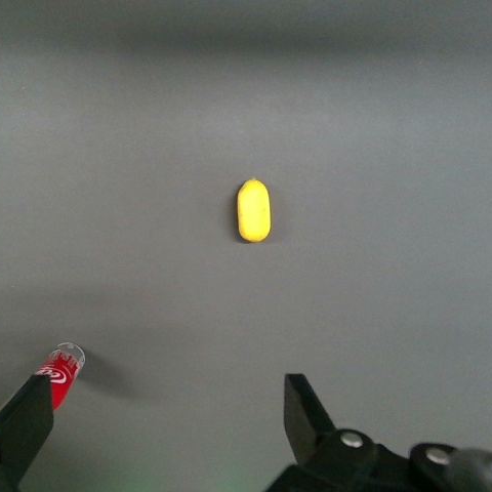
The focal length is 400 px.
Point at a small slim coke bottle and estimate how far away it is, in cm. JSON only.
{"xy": [66, 361], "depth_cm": 57.6}
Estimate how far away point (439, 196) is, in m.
0.58
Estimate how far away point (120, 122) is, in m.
0.56
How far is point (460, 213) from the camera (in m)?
0.59
